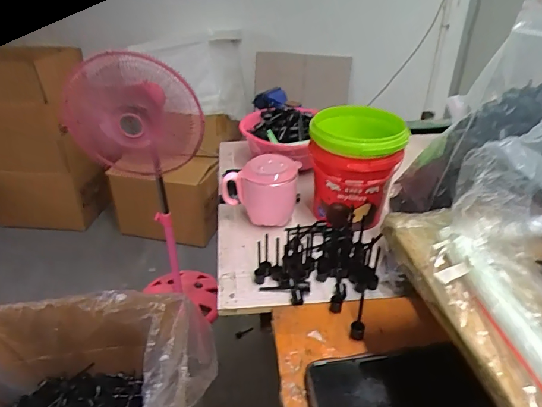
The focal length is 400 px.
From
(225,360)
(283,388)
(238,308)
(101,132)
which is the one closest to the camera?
(283,388)

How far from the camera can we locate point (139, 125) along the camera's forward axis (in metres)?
0.989

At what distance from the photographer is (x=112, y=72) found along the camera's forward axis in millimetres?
1042

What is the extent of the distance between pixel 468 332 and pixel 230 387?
103.9 centimetres

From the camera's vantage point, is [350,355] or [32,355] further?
[32,355]

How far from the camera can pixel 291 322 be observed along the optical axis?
1.501 feet

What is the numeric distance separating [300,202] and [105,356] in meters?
0.620

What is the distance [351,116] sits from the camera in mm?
613

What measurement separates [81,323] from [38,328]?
0.089m

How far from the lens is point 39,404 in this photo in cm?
85.7

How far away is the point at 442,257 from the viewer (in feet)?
1.083

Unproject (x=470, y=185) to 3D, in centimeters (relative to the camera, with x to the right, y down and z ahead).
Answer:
(14.0, -1.2, 28.3)

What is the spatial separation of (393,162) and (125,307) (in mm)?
602

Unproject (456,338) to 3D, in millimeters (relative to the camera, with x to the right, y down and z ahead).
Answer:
(134, 98, 291)

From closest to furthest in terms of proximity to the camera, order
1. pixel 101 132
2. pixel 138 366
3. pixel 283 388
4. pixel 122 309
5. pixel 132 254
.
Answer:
pixel 283 388, pixel 122 309, pixel 138 366, pixel 101 132, pixel 132 254

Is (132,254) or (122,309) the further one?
(132,254)

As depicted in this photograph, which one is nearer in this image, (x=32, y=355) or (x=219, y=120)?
(x=32, y=355)

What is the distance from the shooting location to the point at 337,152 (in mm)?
532

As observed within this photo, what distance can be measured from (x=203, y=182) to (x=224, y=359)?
2.223ft

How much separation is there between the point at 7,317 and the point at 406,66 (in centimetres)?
144.1

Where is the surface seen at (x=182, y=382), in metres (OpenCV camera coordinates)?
(-0.152, 0.306, 0.689)

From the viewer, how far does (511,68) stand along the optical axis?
0.460m

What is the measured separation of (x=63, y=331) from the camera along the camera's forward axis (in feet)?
2.880
